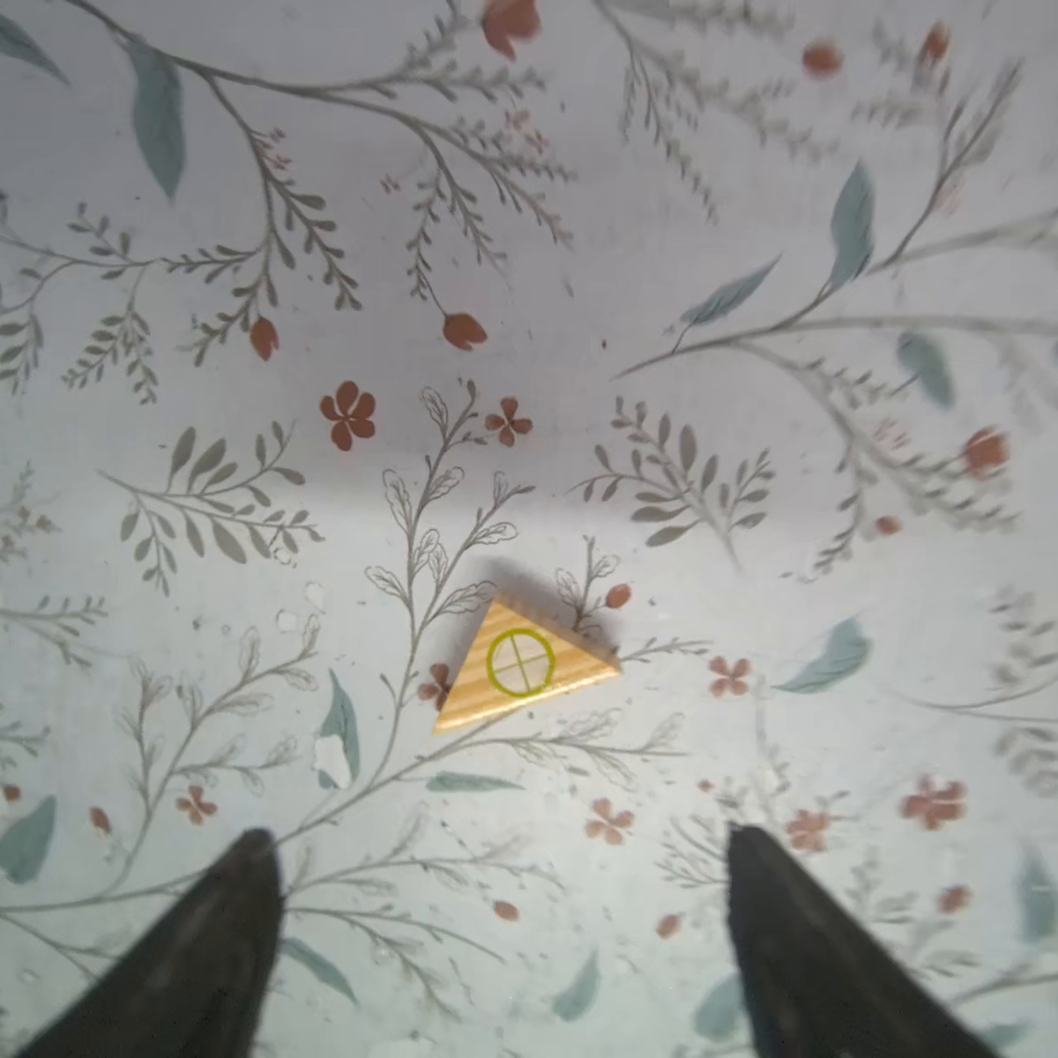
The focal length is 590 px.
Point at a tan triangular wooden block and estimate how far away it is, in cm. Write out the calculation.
Position in the image: (532, 659)
Edges: (493, 600), (529, 705)
Size in the image = √((529 − 493)² + (705 − 600)²) = 111 px
Physical size ≈ 2.9 cm
Depth = focal length × physical size / size in the image = 590 × 2.9 / 111 = 15.4 cm
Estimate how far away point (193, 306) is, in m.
0.169
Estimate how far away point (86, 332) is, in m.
0.173
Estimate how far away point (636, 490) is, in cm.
16.7
